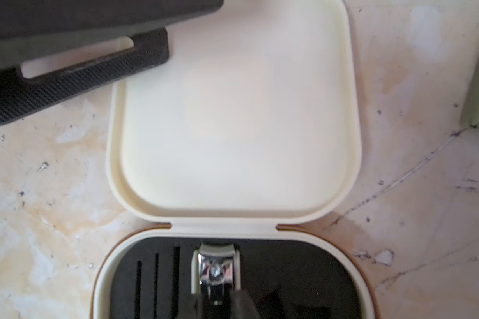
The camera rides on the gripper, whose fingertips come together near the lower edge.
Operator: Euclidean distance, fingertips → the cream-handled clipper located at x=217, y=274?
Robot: 1.4 cm
